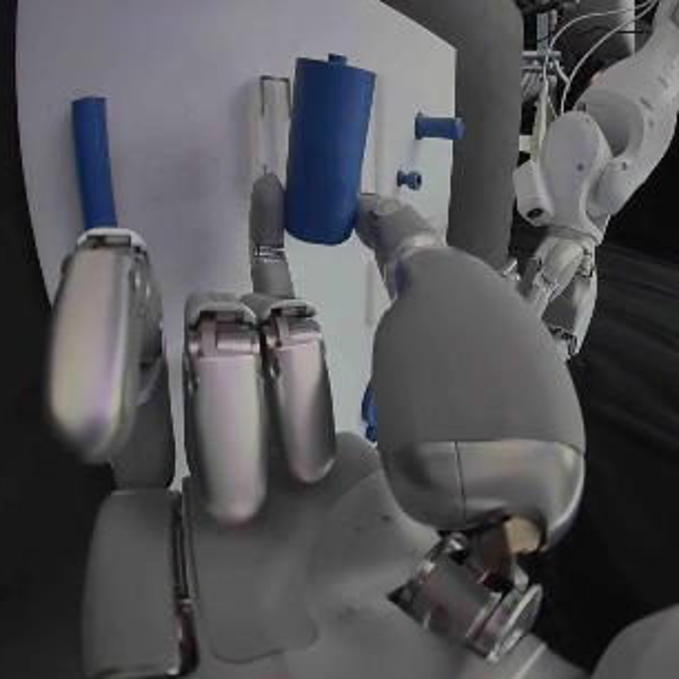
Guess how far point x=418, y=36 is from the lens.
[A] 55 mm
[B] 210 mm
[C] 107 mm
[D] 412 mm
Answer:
B
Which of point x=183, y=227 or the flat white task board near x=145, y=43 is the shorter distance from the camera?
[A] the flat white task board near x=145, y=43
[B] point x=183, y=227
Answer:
A
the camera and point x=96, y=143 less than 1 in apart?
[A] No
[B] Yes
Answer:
A
